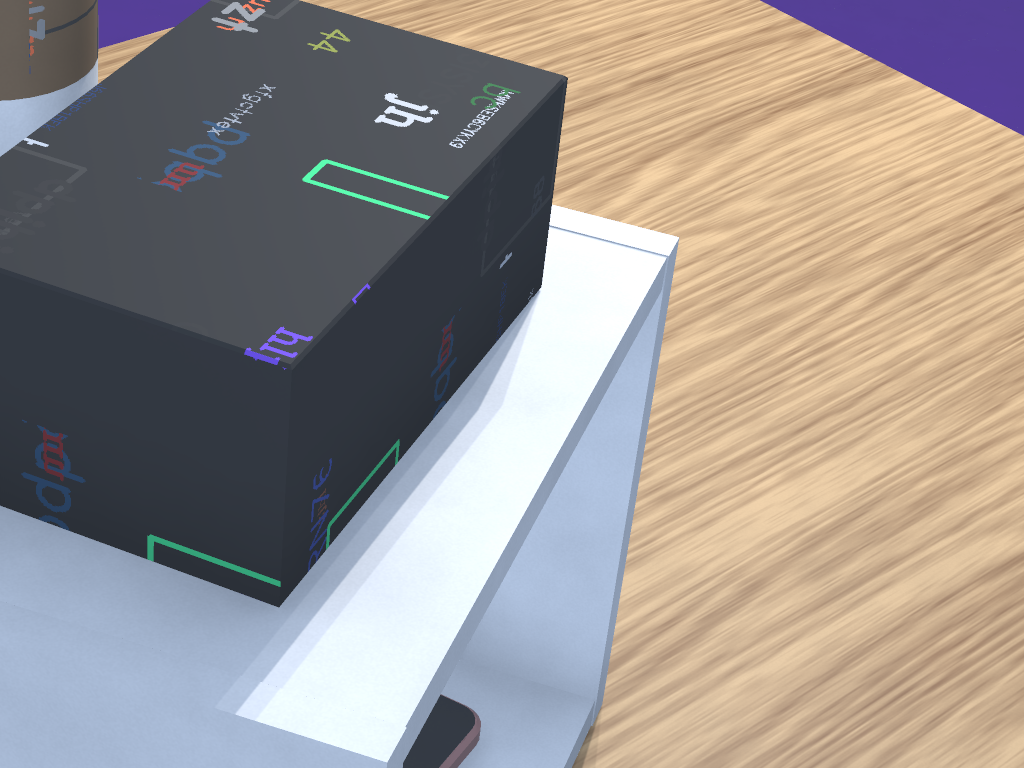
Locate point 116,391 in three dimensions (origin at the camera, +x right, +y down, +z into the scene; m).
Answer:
(-0.088, 0.002, 0.507)

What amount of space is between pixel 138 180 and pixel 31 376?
5.6 cm

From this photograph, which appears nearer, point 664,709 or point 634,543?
point 664,709

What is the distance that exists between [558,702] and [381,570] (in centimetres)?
23.9

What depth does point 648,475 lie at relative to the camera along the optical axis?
89.1 centimetres

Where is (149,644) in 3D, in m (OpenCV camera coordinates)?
(-0.081, 0.058, 0.508)

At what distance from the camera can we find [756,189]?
1.085 m

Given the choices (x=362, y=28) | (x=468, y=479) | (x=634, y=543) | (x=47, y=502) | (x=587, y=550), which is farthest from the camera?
(x=634, y=543)

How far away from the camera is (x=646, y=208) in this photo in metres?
1.060

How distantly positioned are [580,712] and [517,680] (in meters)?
0.025

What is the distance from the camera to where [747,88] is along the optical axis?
1.170m

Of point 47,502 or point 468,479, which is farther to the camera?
point 468,479

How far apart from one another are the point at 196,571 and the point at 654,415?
42.0 cm

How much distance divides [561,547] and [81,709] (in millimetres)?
255

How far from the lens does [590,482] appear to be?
2.356 feet

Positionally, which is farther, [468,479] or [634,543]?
[634,543]

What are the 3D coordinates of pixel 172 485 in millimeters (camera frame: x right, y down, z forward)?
(-77, 23, 515)

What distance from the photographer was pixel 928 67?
3.338m

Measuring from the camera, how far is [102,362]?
1.655ft

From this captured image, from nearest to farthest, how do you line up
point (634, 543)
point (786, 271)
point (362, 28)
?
point (362, 28) → point (634, 543) → point (786, 271)

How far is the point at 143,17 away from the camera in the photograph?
3.219m

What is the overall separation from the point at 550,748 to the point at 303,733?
26.5 cm

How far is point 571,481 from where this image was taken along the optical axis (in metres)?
0.720
